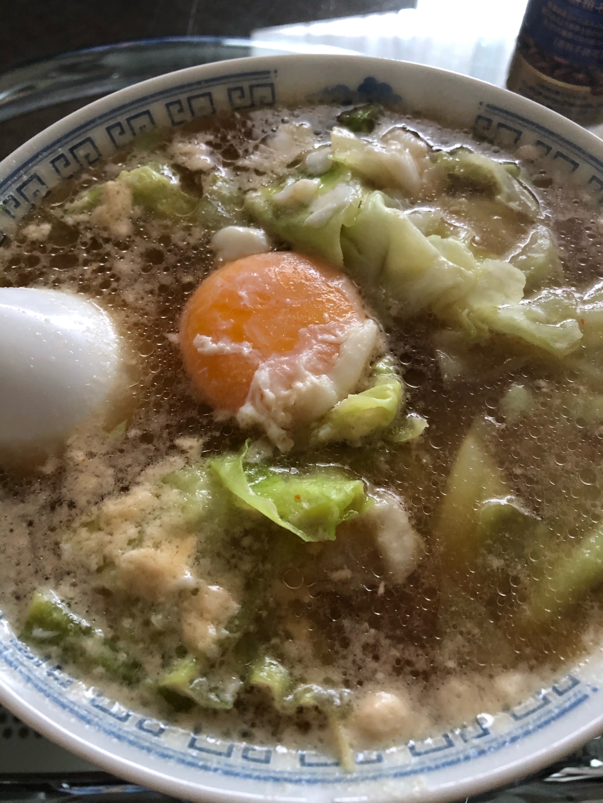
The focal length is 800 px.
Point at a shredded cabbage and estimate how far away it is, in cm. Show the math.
Location: (295, 494)
Edges: (208, 464), (361, 512)
Apparent size = sqrt((361 - 208)**2 + (512 - 464)**2) = 160 px
Actual size ~ 3.4 cm
Distance from the camera = focal length * actual size / apparent size = 800 * 3.4 / 160 = 17.0 cm
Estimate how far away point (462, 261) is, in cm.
20.1
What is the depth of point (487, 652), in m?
0.165
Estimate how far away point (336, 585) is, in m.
0.171
